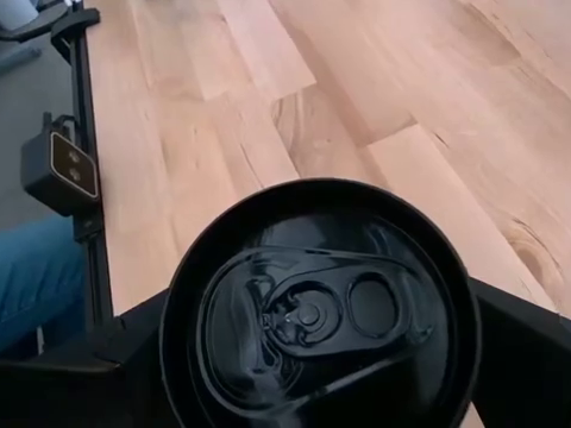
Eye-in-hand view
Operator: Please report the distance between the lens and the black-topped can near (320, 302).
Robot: 8.1cm
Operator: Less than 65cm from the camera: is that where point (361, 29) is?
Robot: Yes
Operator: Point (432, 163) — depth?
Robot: 23.8cm
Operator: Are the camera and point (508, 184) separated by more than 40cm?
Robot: No
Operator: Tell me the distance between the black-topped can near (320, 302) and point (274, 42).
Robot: 30.7cm
